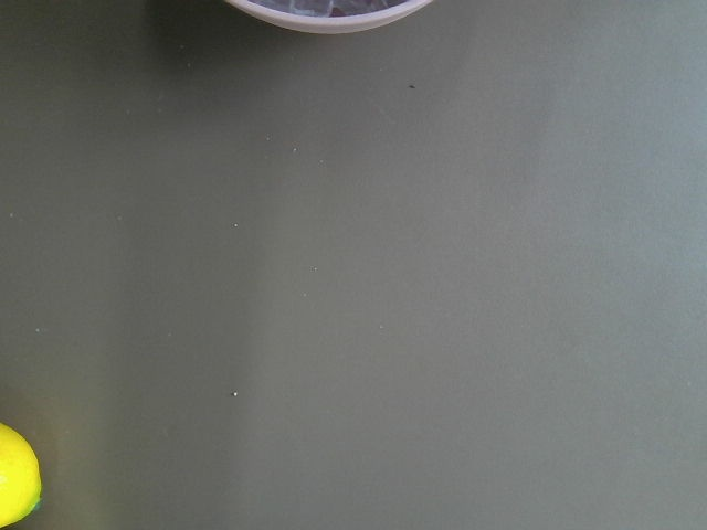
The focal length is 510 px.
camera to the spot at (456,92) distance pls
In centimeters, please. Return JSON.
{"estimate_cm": 32.8}
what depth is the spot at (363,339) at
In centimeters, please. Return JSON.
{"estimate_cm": 34.7}
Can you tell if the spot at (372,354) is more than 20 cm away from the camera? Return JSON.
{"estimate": true}
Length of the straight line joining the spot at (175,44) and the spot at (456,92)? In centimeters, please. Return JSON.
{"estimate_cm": 18.1}
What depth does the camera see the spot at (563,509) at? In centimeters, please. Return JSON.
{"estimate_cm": 36.4}
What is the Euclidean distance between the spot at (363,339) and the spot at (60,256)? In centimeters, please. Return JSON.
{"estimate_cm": 20.8}
